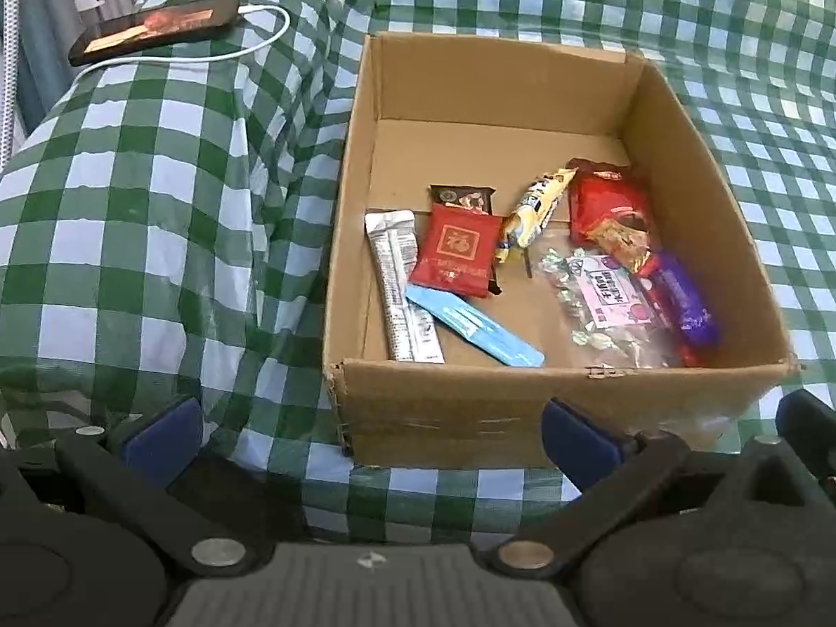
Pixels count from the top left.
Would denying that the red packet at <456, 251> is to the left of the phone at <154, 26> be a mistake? no
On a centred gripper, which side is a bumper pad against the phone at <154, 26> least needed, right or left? right
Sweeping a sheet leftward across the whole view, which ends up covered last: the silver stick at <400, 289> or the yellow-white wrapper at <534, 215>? the silver stick
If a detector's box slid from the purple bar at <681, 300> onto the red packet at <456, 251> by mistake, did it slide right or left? left
